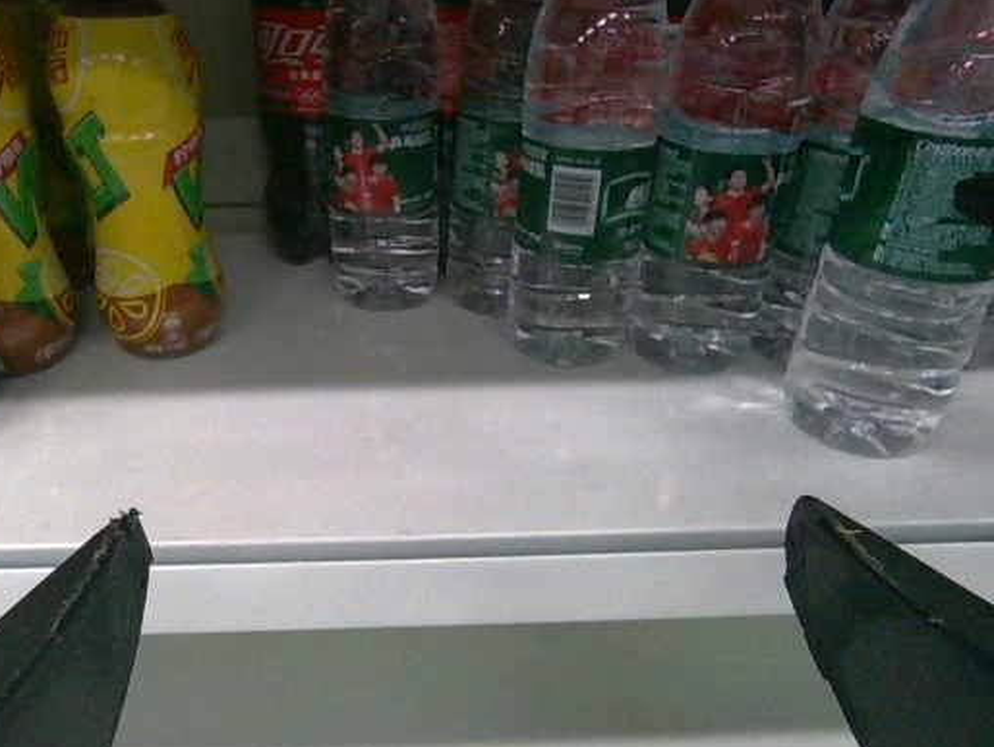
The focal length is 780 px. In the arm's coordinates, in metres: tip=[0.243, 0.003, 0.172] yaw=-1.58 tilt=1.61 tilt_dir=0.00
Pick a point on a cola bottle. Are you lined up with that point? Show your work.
Cola bottle: at (291, 66)
Spot straight below the gripper: below the image
Gap right in the image ≈ -0.071 m
Gap up in the image ≈ 0.406 m
Image right, in the arm's axes = (cos(yaw), sin(yaw)) = (cos(-1.58), sin(-1.58)) = (-0.009, -1.000)
Image up, in the arm's axes = (-sin(yaw), cos(yaw)) = (1.000, -0.009)
Move = gap right × image right + gap up × image up = -0.071 × (-0.009, -1.000) + 0.406 × (1.000, -0.009) = (0.407, 0.067) m
Target = tip + move = (0.243, 0.003) + (0.407, 0.067) = (0.650, 0.070) m
Distance to move = √(0.407² + 0.067²) = 0.412 m
Lined up (within 0.02 m)? 0.412 ≥ 0.02, so no
